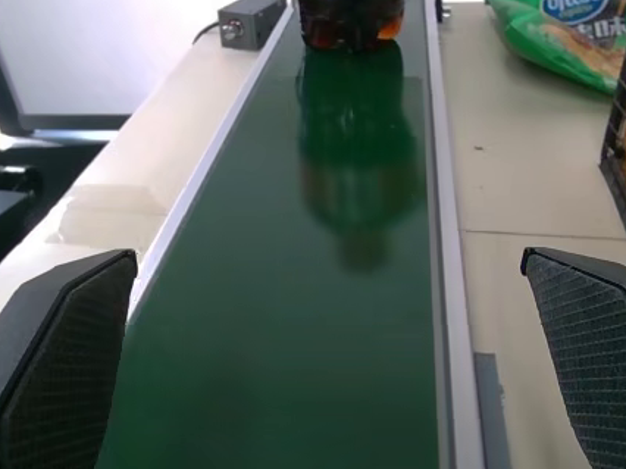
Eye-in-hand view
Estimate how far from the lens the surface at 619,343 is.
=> 7.9 cm or so.
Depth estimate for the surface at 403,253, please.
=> Roughly 17.7 cm.
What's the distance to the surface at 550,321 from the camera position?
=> Maybe 9.9 cm.
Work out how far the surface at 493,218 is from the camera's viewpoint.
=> 30.8 cm or so.
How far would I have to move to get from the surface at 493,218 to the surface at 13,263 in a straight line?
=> That's roughly 26.1 cm.
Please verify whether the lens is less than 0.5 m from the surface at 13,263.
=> yes
